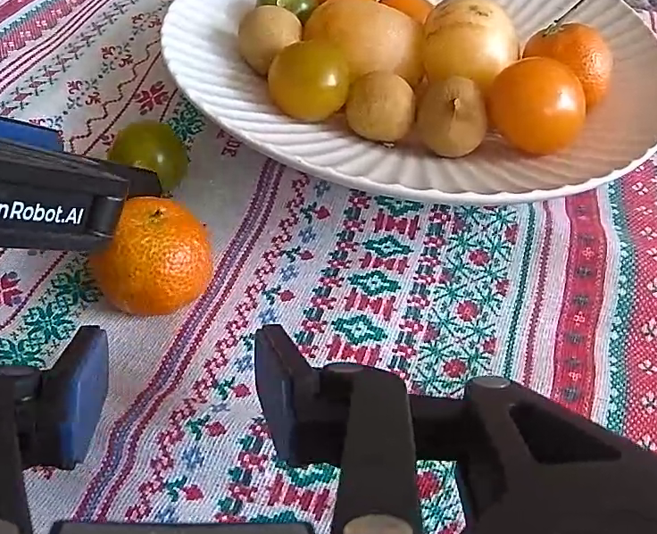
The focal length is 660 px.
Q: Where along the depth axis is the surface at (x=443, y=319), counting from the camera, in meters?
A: approx. 0.206 m
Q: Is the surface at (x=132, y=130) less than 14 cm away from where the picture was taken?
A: no
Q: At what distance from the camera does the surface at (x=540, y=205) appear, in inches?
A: approx. 9.2 in
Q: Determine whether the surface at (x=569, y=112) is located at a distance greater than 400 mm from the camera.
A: no
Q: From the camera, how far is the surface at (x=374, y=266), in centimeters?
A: approx. 21.7 cm
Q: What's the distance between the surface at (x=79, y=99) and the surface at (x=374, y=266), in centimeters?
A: approx. 15.2 cm
